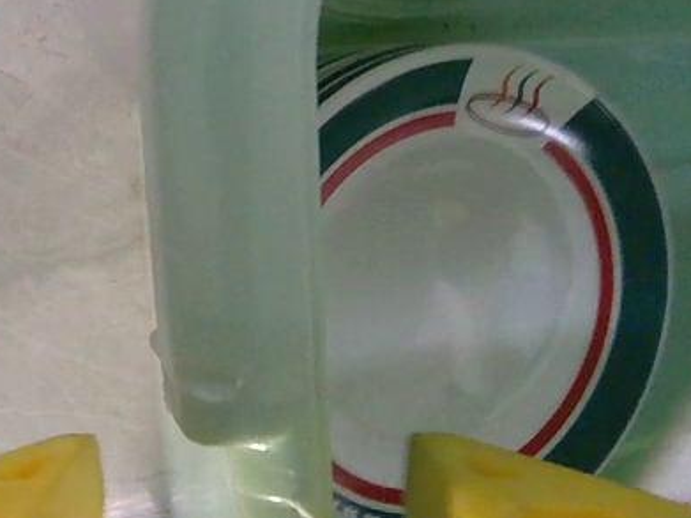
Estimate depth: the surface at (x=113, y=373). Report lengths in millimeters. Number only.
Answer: 250
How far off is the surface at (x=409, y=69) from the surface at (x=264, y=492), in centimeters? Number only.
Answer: 17.0
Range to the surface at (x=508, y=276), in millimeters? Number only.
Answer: 269
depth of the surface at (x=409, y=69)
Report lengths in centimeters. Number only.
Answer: 21.4
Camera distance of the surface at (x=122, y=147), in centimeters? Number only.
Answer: 23.5
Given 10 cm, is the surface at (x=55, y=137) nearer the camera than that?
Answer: no
